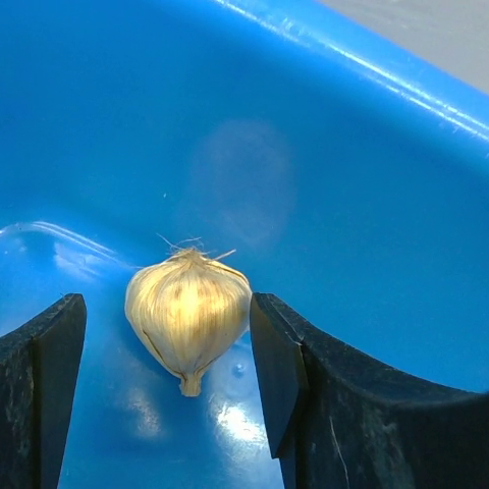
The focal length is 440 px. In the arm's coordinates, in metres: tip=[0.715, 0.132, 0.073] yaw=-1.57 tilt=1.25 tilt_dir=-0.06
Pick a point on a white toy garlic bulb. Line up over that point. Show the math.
White toy garlic bulb: pixel (186, 292)
Going straight down, the gripper lands at: (168, 301)
Offset right in the image ≈ 0.005 m
Offset up in the image ≈ 0.002 m
Image right, in the arm's axes = (cos(yaw), sin(yaw)) = (cos(-1.57), sin(-1.57)) = (0.001, -1.000)
Image up, in the arm's axes = (-sin(yaw), cos(yaw)) = (1.000, 0.001)
Move = offset right × image right + offset up × image up = 0.005 × (0.001, -1.000) + 0.002 × (1.000, 0.001) = (0.002, -0.005) m
Goal = tip + move = (0.715, 0.132) + (0.002, -0.005) = (0.717, 0.127) m
Length of the move = √(0.002² + (-0.005)²) = 0.005 m
Already lined up (within 0.02 m)? 0.005 < 0.02, so yes
